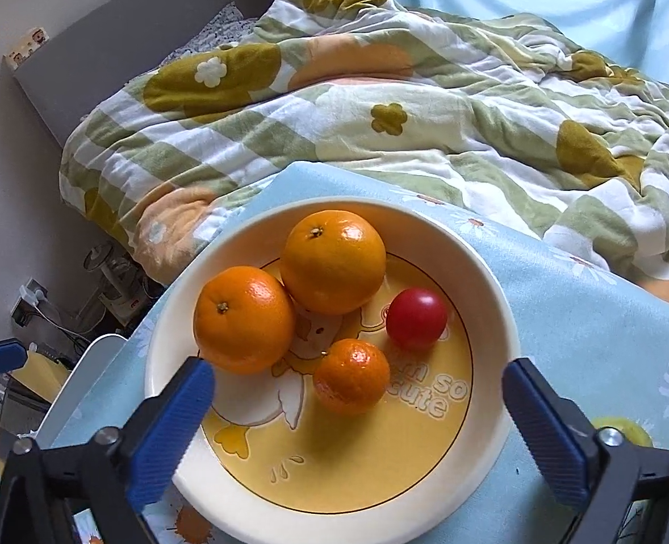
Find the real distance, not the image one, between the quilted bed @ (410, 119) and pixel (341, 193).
36.2 centimetres
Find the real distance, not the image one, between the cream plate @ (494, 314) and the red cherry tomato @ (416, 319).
3.9 centimetres
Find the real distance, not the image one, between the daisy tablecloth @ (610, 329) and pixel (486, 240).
10.5 centimetres
